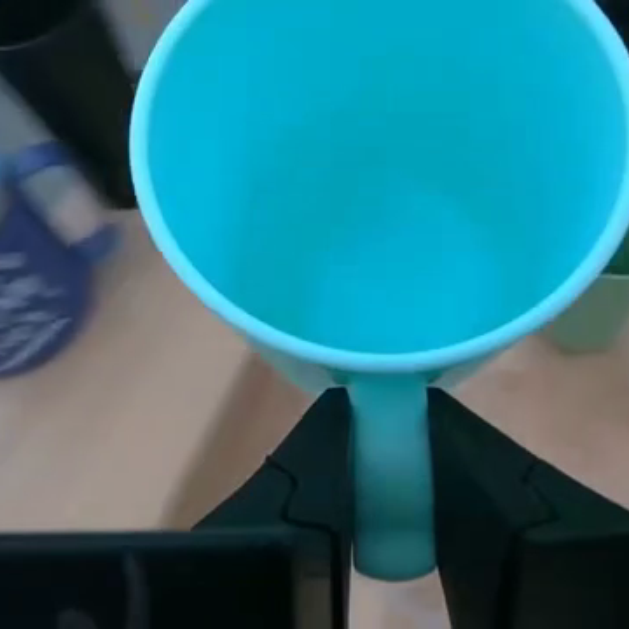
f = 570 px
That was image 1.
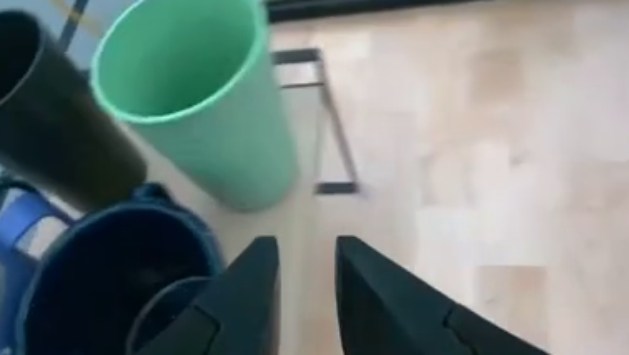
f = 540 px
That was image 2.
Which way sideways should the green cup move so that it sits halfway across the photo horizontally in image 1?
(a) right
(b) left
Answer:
b
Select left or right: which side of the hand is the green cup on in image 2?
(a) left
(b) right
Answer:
a
